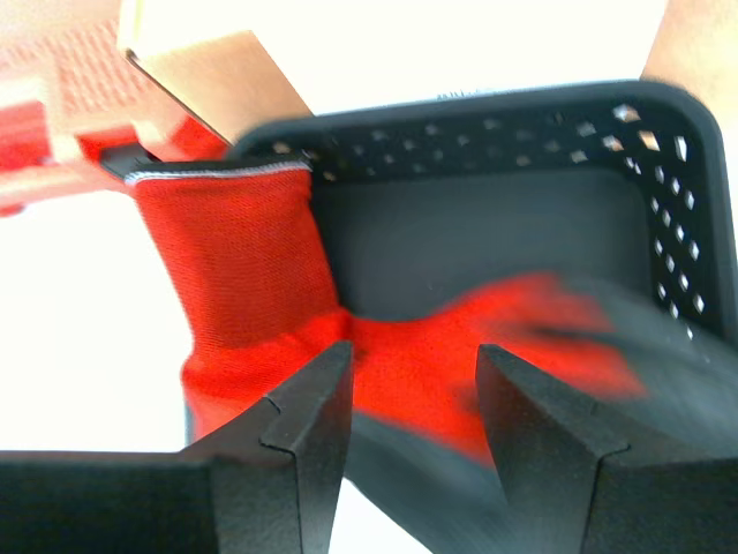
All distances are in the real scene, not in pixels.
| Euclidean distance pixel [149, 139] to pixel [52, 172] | 3.2 inches. |
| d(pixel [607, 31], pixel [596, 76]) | 0.8 inches. |
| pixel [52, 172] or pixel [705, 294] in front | Pixel [705, 294]. |
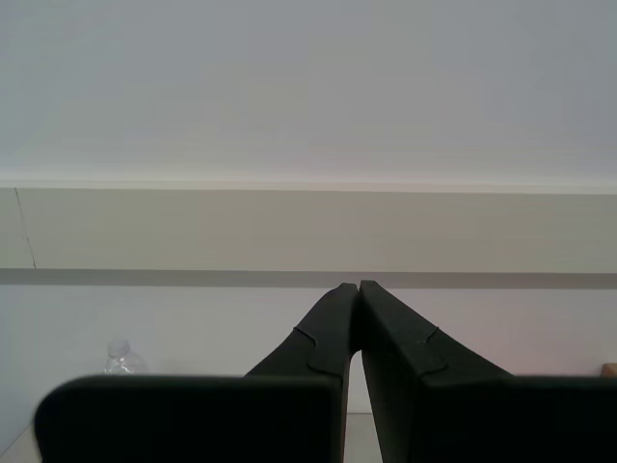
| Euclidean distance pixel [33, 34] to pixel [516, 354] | 28.5 inches. |
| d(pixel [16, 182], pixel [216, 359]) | 13.4 inches. |
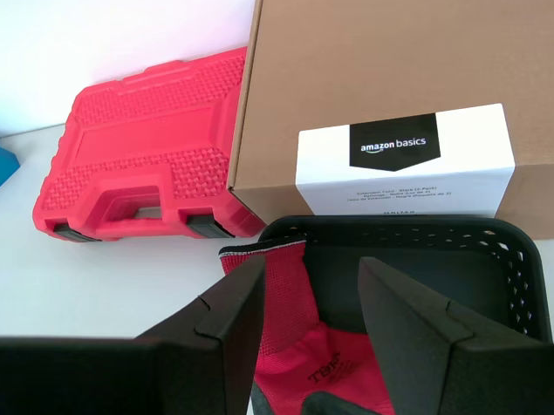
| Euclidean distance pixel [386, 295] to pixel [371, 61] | 7.7 inches. |
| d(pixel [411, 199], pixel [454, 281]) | 3.5 inches. |
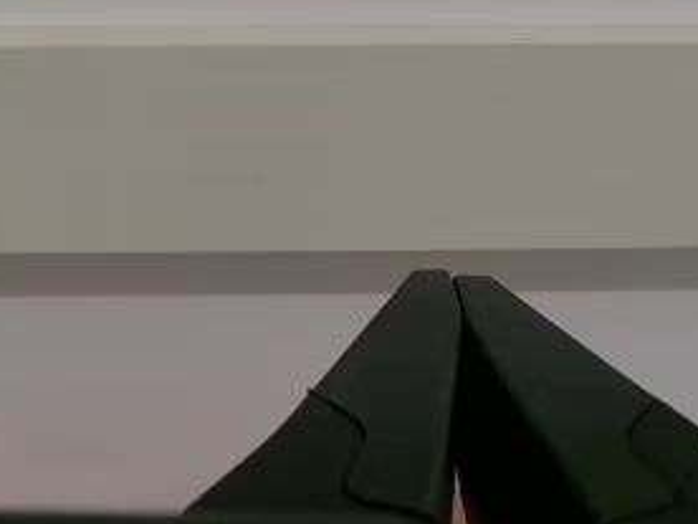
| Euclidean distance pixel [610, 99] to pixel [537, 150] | 1.6 inches. |
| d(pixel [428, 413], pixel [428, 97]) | 14.8 inches. |
